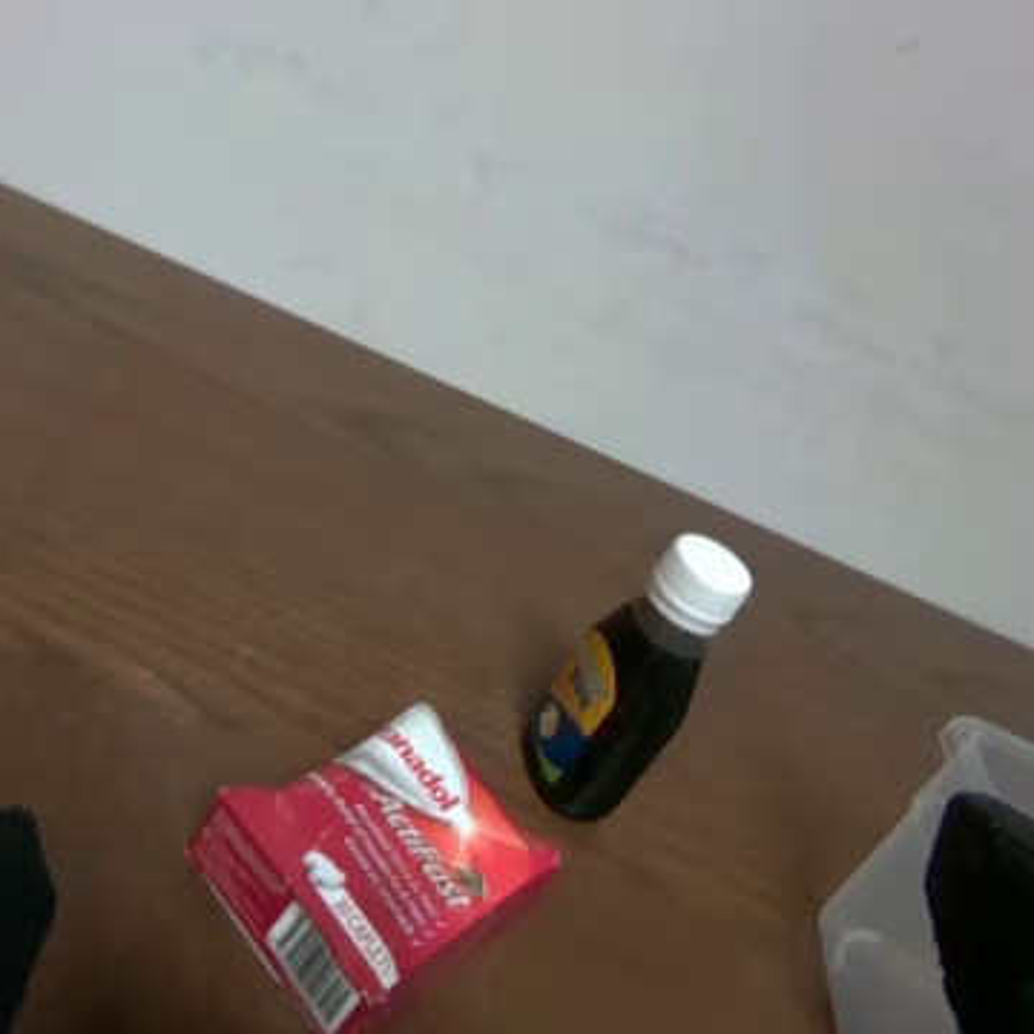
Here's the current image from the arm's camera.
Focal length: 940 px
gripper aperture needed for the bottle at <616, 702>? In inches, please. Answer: About 1.7 inches, judging by the image.
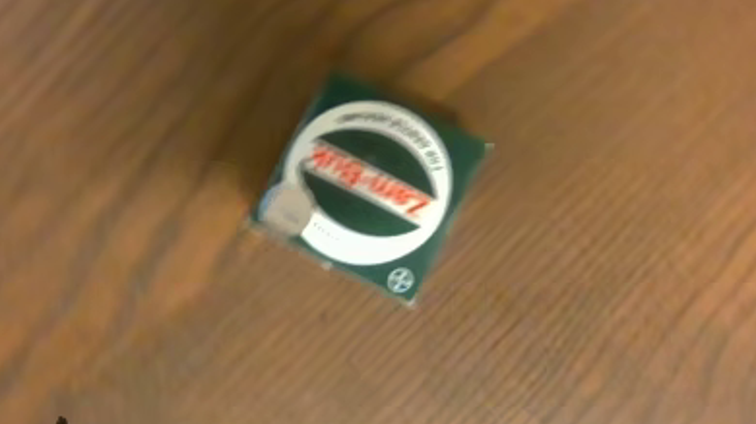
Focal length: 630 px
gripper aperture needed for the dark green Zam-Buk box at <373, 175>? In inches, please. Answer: About 2.4 inches, judging by the image.
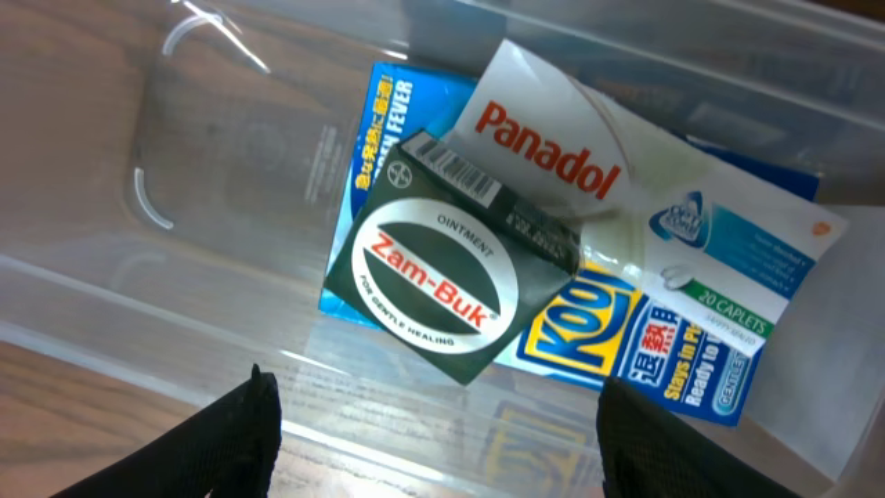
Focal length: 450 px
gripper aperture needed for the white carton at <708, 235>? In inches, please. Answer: About 1.8 inches, judging by the image.
